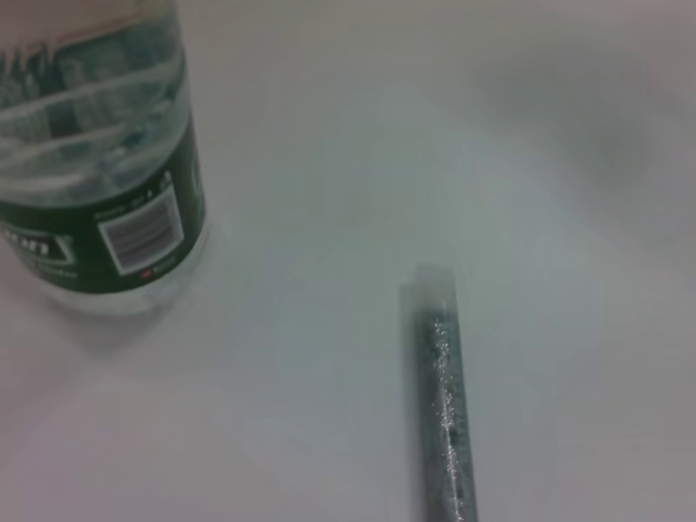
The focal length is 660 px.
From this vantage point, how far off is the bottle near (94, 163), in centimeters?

~14.9 cm

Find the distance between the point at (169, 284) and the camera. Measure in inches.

~8.4 in

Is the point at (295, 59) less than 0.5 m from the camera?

yes

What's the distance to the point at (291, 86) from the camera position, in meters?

~0.277 m

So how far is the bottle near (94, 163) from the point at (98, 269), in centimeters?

~4.5 cm

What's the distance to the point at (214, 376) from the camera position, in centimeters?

~22.1 cm

